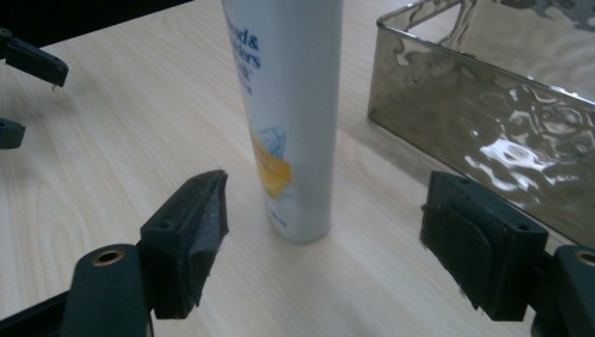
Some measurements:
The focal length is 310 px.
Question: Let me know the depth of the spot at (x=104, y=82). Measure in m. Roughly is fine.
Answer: 0.31 metres

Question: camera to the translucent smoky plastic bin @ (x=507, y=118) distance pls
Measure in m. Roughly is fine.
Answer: 0.16 metres

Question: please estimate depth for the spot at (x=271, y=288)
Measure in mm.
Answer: 161 millimetres

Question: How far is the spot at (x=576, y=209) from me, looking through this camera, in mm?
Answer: 156 millimetres

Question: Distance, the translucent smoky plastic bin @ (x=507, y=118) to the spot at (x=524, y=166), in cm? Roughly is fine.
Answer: 3 centimetres

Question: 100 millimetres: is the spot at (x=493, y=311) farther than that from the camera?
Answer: No

